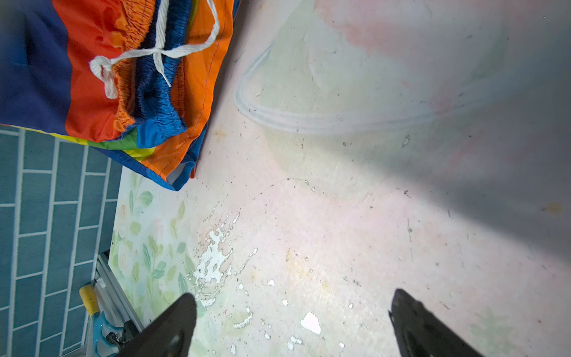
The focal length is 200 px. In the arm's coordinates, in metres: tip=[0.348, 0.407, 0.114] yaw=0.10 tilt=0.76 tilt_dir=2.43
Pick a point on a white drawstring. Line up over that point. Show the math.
White drawstring: pixel (100, 65)
Spot straight below the gripper: (348, 250)
Error right in the picture ≈ -0.201 m
Error up in the picture ≈ 0.164 m
Picture right, in the arm's axes = (cos(yaw), sin(yaw)) = (cos(0.10), sin(0.10)) = (0.995, 0.100)
Picture up, in the arm's axes = (-sin(yaw), cos(yaw)) = (-0.100, 0.995)
Move = error right × picture right + error up × picture up = -0.201 × (0.995, 0.100) + 0.164 × (-0.100, 0.995) = (-0.216, 0.143) m
Goal = tip + move = (0.348, 0.407) + (-0.216, 0.143) = (0.132, 0.550) m
Length of the move = √((-0.216)² + 0.143²) = 0.259 m
Lined up before the move (within 0.02 m)? 0.259 ≥ 0.02, so no
